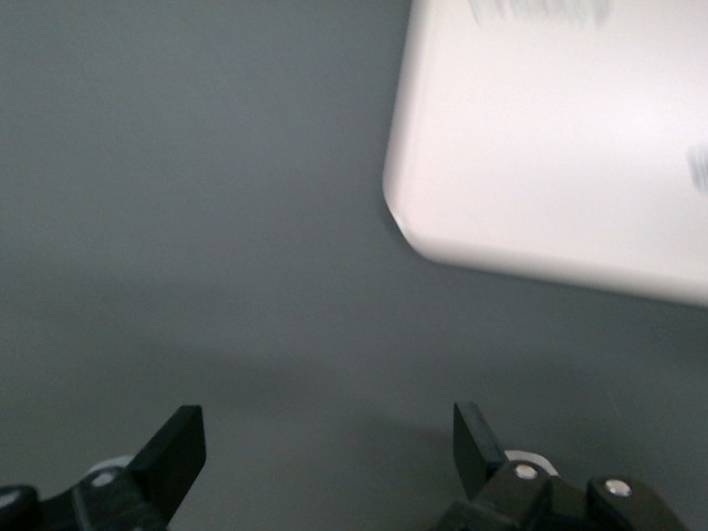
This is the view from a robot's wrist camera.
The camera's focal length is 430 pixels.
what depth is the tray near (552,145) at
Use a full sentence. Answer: The distance between the lens and the tray near (552,145) is 276 millimeters.
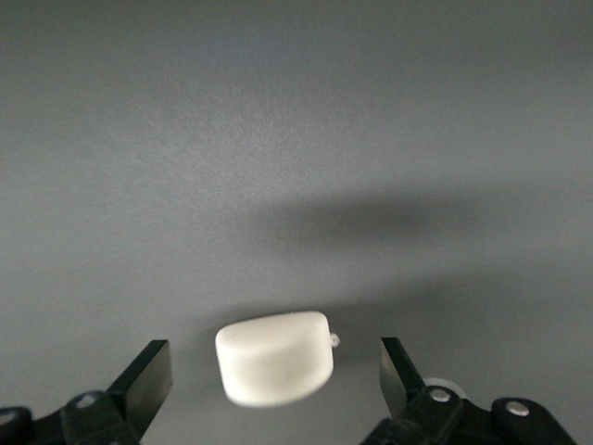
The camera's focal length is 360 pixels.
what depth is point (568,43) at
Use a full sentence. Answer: The distance between the lens and point (568,43) is 189 millimeters.
